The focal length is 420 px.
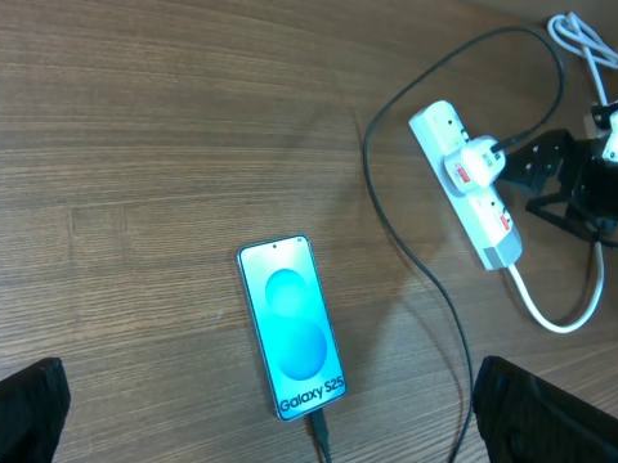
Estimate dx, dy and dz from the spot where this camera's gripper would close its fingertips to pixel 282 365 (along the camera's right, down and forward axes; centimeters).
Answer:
(-1.3, 7.7, 24.8)

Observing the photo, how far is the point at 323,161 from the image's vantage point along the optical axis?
42.0 centimetres

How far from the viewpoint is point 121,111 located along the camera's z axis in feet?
1.060

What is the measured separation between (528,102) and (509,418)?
2.187ft

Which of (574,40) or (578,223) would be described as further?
(574,40)

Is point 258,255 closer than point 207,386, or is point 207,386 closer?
point 207,386

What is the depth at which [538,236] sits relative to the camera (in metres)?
0.586

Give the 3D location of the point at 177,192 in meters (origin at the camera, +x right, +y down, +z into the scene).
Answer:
(-0.108, -0.032, 0.334)

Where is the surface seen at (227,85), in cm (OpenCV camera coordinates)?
(-7.6, -13.5, 37.9)

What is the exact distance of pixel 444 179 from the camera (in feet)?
1.623

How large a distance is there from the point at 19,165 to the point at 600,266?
0.731 metres

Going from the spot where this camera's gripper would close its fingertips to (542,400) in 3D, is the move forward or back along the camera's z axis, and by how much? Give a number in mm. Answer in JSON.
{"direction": "back", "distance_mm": 19}

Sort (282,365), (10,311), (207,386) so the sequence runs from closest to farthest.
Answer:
(10,311), (207,386), (282,365)

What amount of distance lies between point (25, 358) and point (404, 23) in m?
0.535

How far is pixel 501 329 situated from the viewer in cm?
50.8

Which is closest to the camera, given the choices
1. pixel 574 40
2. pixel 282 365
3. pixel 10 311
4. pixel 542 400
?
pixel 542 400

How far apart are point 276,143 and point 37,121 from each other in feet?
0.649

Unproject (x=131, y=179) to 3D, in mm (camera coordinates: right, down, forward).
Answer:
(-139, -41, 317)

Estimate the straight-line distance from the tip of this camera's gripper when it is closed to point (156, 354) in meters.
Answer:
0.238

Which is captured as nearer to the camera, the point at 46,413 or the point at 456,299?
the point at 46,413

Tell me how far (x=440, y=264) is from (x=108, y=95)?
1.221 feet

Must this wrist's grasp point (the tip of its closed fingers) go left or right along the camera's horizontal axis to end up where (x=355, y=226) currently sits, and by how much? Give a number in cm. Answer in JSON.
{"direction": "right", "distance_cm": 5.5}

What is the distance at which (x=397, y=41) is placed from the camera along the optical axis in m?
0.517

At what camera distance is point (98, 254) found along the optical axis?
29.3cm

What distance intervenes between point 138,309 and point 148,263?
3.6 cm

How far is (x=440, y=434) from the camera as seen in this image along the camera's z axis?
427mm

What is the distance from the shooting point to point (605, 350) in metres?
0.614
